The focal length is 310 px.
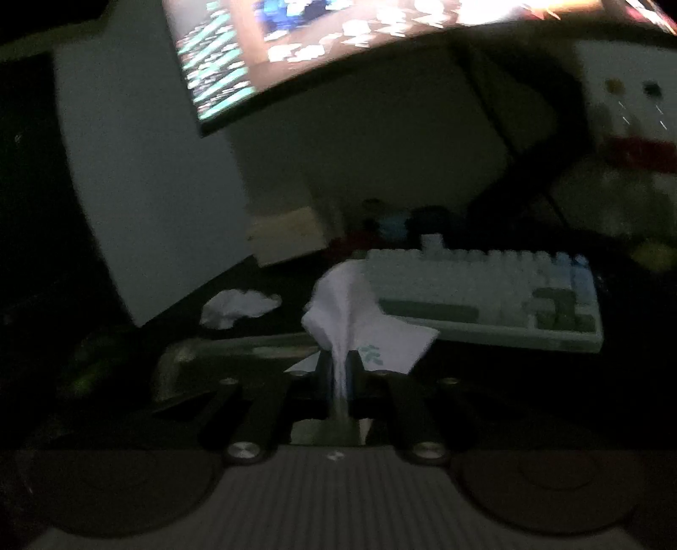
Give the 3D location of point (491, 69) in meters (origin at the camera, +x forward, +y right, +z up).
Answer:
(0.351, 0.234, 0.316)

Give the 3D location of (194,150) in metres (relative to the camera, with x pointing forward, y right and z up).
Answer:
(0.807, -0.410, 0.380)

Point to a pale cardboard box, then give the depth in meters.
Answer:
[288, 239], 0.529 meters

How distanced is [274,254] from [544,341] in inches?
17.45

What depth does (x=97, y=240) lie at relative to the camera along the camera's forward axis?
0.927m

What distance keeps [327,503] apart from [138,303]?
4.165ft

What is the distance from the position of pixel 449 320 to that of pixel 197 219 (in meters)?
0.874

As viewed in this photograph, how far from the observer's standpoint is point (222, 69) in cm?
29.9

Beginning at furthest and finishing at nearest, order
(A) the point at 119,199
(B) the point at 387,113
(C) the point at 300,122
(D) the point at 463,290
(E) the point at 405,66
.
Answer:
(A) the point at 119,199 > (C) the point at 300,122 > (B) the point at 387,113 > (E) the point at 405,66 > (D) the point at 463,290

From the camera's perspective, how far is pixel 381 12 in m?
0.194

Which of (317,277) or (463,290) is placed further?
(317,277)

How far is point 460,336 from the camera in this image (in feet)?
0.860

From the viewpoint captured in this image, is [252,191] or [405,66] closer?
[405,66]

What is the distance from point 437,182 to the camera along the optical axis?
496mm

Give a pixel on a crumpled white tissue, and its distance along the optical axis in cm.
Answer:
(237,309), 40.7 cm

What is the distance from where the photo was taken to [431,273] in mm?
336

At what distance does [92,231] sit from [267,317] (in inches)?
38.66

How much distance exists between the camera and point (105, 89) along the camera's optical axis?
2.642ft

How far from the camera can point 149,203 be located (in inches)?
40.13
